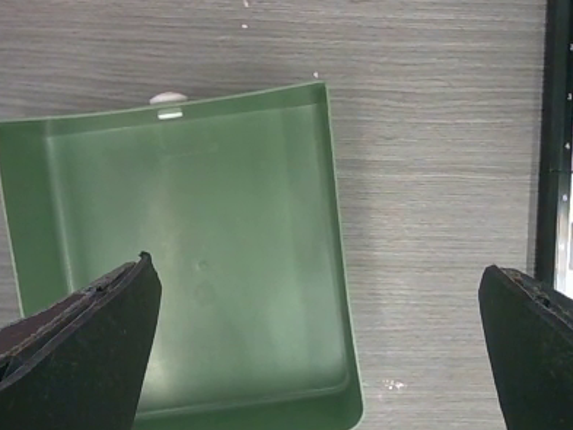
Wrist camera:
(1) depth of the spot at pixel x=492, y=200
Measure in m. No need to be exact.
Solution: 0.37 meters
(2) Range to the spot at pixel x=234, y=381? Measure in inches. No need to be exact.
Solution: 15 inches
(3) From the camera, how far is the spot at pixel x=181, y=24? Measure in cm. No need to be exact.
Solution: 37 centimeters
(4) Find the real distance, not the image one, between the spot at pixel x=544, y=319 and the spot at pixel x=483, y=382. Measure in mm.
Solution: 302 millimeters
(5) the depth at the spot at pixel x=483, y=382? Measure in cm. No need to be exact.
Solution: 38 centimeters
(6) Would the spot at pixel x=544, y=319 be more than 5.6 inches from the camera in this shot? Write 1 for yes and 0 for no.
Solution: 0
